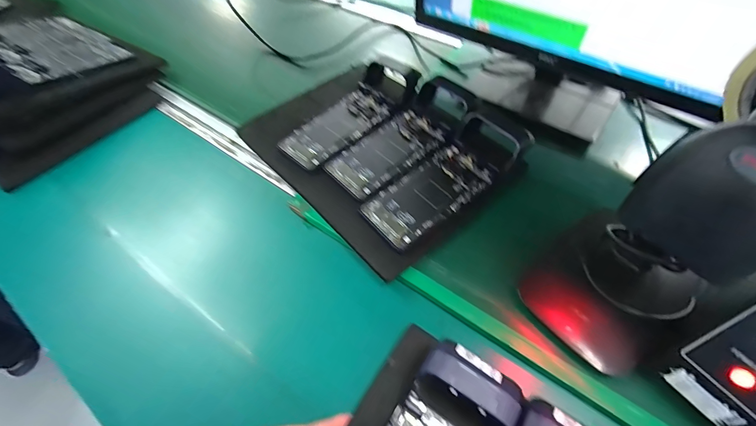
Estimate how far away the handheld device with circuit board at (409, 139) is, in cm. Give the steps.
Endpoints: (344, 187), (464, 89)
Physical size: about 20.2 cm
Size in the image = sqrt((464 - 344)^2 + (187 - 89)^2) = 155 px
Focal length: about 360 px
Distance from the camera = focal length * physical size / size in the image = 360 * 20.2 / 155 = 46.9 cm
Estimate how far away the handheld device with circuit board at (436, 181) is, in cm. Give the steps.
Endpoints: (379, 234), (512, 121)
Physical size: about 20.4 cm
Size in the image = sqrt((512 - 379)^2 + (234 - 121)^2) = 175 px
Distance from the camera = focal length * physical size / size in the image = 360 * 20.4 / 175 = 42.0 cm
